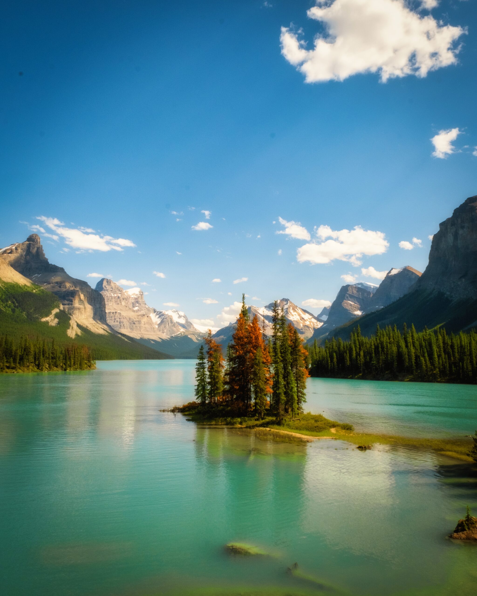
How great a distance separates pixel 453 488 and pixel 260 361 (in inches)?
1157

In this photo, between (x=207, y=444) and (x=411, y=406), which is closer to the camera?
(x=207, y=444)

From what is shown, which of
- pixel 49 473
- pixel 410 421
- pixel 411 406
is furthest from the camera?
pixel 411 406

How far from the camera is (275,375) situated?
52.4m

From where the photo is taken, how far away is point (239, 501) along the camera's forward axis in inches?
983

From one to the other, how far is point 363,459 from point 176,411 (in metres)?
39.9

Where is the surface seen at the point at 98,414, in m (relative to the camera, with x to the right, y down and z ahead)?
(-23.21, 19.39, 60.97)

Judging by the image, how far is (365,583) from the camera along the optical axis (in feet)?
51.0

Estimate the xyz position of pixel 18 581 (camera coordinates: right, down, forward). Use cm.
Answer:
(-936, 1209, 1570)

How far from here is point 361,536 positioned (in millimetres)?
19719

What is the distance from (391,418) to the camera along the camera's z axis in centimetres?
5981

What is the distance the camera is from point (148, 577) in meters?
16.0

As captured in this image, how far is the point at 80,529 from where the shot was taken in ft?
66.9

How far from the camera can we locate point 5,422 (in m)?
51.9

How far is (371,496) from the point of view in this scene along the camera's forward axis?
25250mm

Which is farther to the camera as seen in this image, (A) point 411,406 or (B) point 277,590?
(A) point 411,406

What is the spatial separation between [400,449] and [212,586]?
29492 millimetres

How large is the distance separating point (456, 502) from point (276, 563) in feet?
47.4

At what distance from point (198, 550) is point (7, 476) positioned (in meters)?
19.7

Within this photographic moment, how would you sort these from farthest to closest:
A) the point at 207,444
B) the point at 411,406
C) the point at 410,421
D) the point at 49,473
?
the point at 411,406 → the point at 410,421 → the point at 207,444 → the point at 49,473

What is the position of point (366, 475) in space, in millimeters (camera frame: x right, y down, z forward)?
(10305, 14262, 29625)

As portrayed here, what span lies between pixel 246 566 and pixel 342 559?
463 cm
